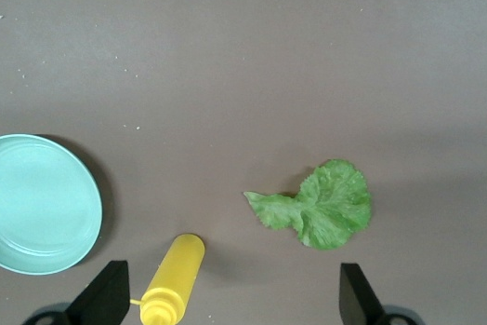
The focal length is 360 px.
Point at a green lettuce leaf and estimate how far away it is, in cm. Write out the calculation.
Position in the image: (330, 209)
Endpoints: (268, 228), (367, 191)
Size in the image = √((367 − 268)² + (228 − 191)²) = 106 px
True size ≈ 14.4 cm
Depth = focal length × true size ÷ size in the image = 360 × 14.4 ÷ 106 = 48.9 cm
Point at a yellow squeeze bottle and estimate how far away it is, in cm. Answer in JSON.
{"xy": [163, 304], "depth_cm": 36.5}
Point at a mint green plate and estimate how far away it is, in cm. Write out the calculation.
Position in the image: (31, 198)
Endpoints: (32, 135), (32, 274)
Size in the image = 274 − 135 = 139 px
True size ≈ 19.6 cm
Depth = focal length × true size ÷ size in the image = 360 × 19.6 ÷ 139 = 50.8 cm
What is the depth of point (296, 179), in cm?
49.3
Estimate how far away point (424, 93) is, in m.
0.469
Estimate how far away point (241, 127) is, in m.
0.481
